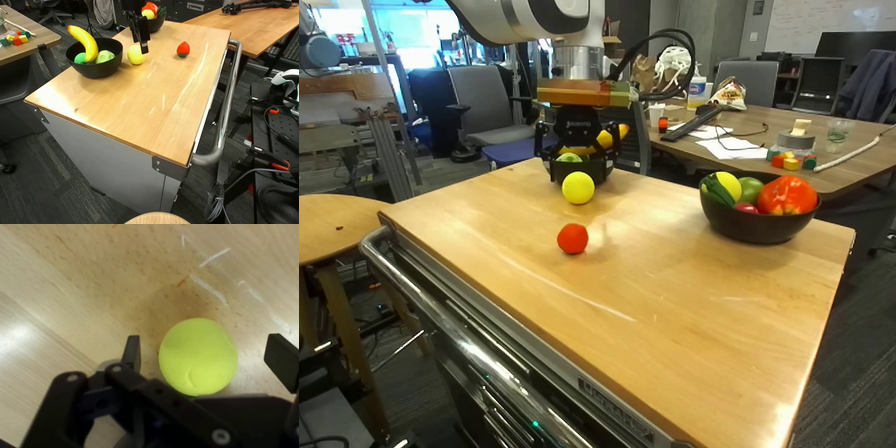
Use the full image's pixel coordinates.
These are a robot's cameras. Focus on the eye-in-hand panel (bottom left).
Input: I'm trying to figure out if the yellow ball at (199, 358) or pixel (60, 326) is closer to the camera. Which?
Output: It's the yellow ball at (199, 358).
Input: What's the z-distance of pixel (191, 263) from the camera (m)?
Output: The depth is 0.187 m.
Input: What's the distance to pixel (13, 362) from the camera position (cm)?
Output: Its depth is about 21.7 cm.
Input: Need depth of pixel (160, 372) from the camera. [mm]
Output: Roughly 212 mm.
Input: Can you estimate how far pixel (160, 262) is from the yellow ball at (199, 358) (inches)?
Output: Straight line: 3.4 in.
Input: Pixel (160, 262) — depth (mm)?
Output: 188 mm.
